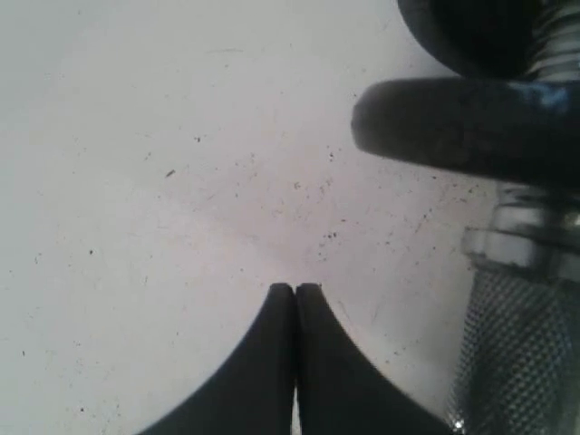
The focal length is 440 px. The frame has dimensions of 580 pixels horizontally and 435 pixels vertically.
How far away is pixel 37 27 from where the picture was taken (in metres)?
0.207

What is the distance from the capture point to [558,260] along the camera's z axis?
0.311 ft

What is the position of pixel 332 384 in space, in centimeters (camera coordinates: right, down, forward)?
(0.7, 3.0, 7.3)

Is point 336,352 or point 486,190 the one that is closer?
point 336,352

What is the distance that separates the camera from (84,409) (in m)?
0.177

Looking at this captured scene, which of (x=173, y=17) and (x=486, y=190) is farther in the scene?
(x=173, y=17)

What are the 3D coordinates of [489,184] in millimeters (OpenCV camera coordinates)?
(63, -4, 139)

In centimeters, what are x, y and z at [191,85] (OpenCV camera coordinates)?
(-3.7, -4.3, 17.3)

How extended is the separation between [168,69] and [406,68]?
91 mm

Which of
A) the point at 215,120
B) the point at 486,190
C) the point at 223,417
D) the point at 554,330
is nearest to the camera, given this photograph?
the point at 223,417

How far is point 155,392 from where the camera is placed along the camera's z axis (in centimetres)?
16.8

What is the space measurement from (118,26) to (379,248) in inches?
5.56

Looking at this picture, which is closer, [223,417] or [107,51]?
[223,417]

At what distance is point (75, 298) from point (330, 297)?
10.5 cm

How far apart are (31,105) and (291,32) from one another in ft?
0.405

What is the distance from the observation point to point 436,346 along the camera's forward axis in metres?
0.141

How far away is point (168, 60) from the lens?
0.583ft

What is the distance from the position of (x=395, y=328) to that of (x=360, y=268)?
0.022 m

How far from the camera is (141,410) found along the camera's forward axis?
6.67 inches

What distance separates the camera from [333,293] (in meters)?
0.151

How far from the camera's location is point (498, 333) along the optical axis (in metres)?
0.104

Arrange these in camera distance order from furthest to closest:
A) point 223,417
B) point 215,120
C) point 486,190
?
point 215,120
point 486,190
point 223,417

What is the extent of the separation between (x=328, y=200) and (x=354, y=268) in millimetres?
25
